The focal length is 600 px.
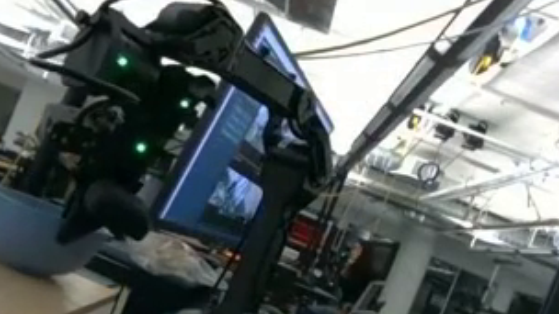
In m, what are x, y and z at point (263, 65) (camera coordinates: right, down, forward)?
(-0.018, -0.094, 0.641)

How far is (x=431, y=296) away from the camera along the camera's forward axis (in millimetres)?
4767

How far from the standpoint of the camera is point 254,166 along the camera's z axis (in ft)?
4.22

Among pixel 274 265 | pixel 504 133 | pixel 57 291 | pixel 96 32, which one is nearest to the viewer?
pixel 96 32

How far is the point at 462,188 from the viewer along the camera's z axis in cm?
481.3

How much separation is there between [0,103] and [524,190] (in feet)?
13.53

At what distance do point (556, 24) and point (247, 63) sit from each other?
11.094ft

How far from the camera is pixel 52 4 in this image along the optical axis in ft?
15.23

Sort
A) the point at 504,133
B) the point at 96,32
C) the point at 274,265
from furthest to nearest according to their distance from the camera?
the point at 504,133
the point at 274,265
the point at 96,32

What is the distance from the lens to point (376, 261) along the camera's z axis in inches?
168.02

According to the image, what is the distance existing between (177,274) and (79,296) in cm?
50.3

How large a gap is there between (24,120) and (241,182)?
12.414 feet

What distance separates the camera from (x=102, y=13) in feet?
1.71

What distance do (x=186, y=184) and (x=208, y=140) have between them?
0.293ft

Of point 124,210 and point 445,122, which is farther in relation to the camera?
point 445,122

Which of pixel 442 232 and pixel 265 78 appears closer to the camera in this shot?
pixel 265 78

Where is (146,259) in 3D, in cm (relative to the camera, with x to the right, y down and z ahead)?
(-25.4, 19.5, 109.9)

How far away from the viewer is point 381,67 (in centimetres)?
435.0

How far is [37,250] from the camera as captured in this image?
59.5cm

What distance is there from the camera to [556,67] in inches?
157.15

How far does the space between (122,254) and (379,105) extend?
143.10 inches

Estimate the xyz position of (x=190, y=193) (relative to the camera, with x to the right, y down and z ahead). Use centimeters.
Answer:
(-16.6, 6.9, 109.0)

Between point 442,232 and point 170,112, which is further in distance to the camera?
point 442,232
